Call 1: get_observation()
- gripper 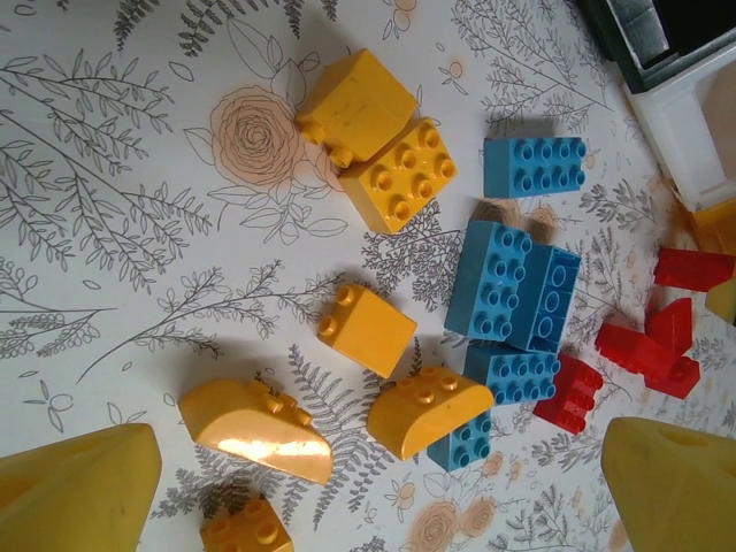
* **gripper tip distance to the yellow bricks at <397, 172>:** 0.133 metres.
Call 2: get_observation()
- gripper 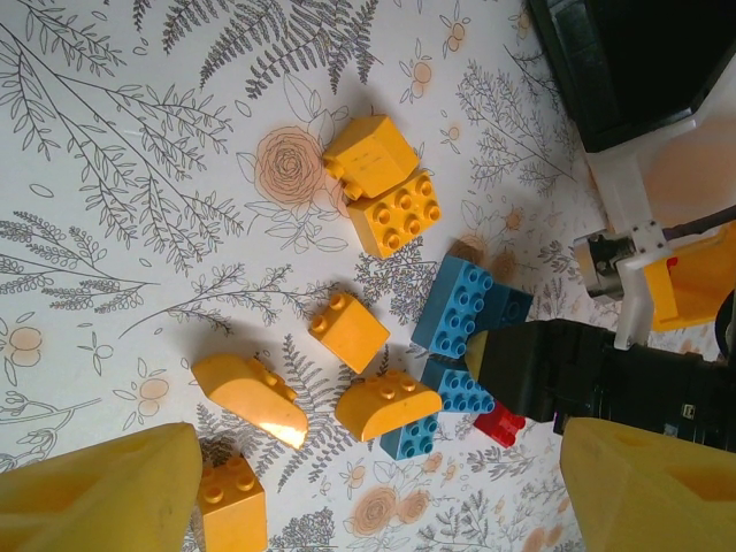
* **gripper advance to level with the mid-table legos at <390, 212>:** 0.165 metres.
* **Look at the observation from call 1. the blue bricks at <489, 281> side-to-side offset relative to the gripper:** 0.061 metres right.
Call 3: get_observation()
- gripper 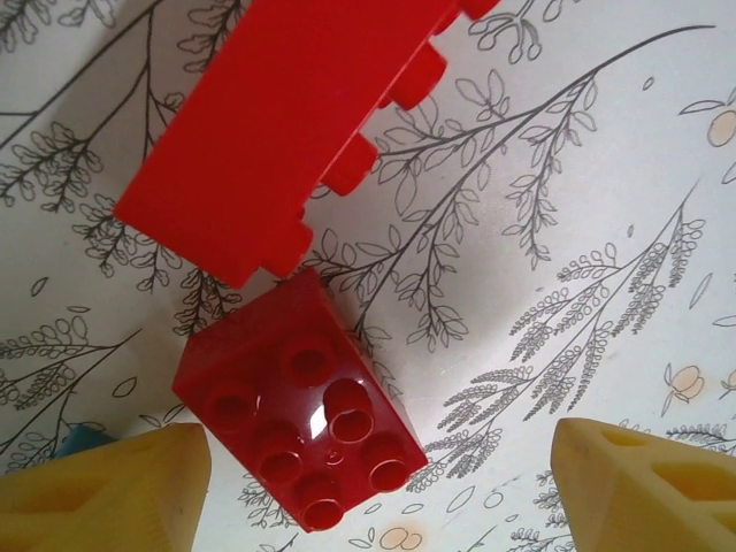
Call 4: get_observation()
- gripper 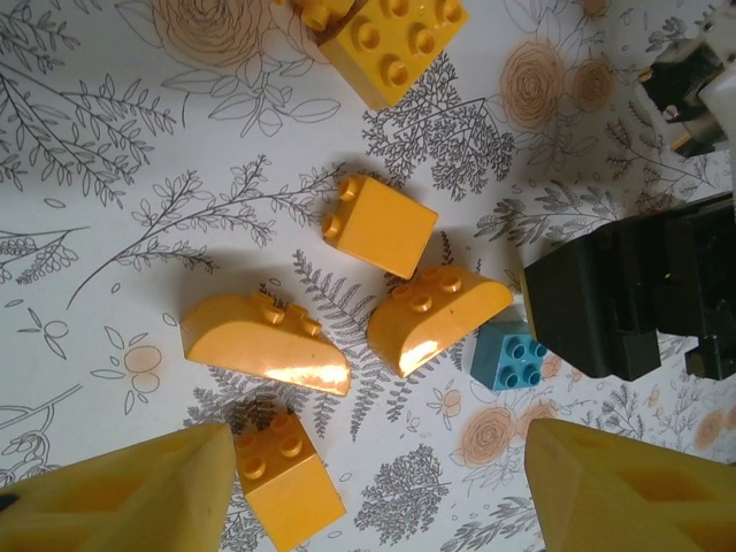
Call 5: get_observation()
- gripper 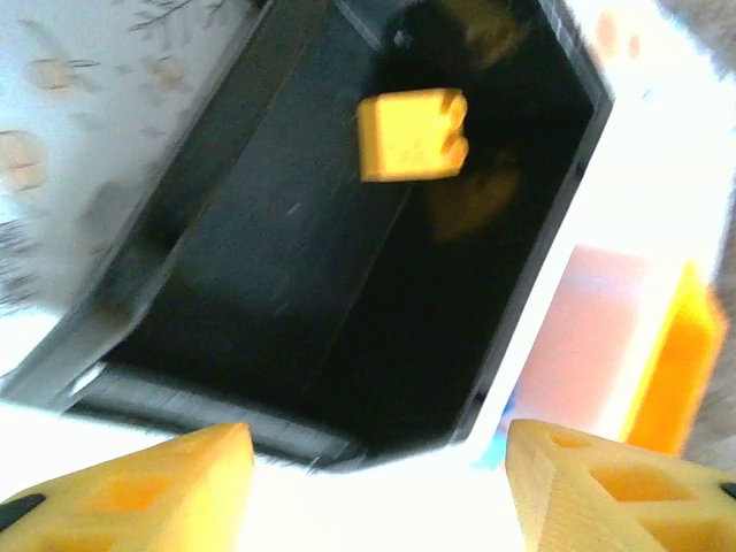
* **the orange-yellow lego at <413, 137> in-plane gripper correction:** 0.014 metres right, 0.044 metres up.
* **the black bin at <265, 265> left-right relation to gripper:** Left.
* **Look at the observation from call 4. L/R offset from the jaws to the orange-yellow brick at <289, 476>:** 0.035 metres left.
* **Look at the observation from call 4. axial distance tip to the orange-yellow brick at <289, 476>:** 0.054 metres.
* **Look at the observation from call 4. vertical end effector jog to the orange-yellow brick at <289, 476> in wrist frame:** 0.076 metres down.
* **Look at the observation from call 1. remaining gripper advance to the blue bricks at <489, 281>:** 0.149 metres.
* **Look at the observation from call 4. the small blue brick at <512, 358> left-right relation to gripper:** Right.
